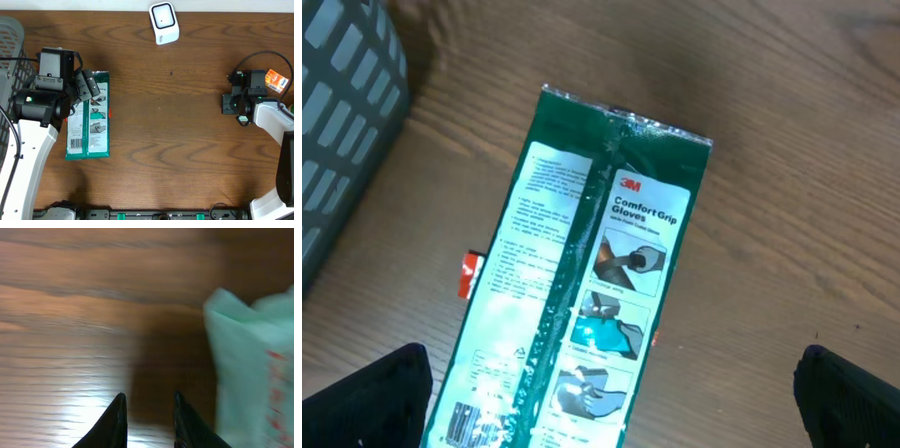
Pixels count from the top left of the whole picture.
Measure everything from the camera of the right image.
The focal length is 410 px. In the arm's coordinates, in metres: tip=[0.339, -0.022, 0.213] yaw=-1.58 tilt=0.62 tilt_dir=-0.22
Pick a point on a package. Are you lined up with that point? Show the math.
Package: at (596, 249)
Spot straight below the gripper: (567, 313)
Gap right in the image ≈ 0.020 m
Gap up in the image ≈ 0.046 m
Image right, in the arm's axes = (cos(yaw), sin(yaw)) = (cos(-1.58), sin(-1.58)) = (-0.009, -1.000)
Image up, in the arm's axes = (-sin(yaw), cos(yaw)) = (1.000, -0.009)
Move = gap right × image right + gap up × image up = 0.020 × (-0.009, -1.000) + 0.046 × (1.000, -0.009) = (0.046, -0.020) m
Target = tip + move = (0.339, -0.022) + (0.046, -0.020) = (0.385, -0.042) m
Length of the move = √(0.046² + (-0.020)²) = 0.050 m
Lined up (within 0.02 m)? 0.050 ≥ 0.02, so no
